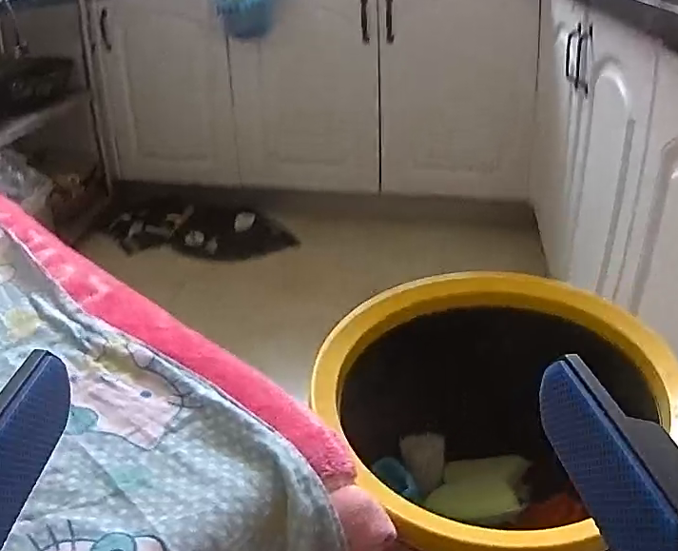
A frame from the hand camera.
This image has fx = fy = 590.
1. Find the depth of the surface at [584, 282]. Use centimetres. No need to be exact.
93
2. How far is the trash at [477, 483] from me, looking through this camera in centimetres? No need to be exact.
48
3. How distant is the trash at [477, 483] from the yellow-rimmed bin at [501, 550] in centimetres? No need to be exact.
21
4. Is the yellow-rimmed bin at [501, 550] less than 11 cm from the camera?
no
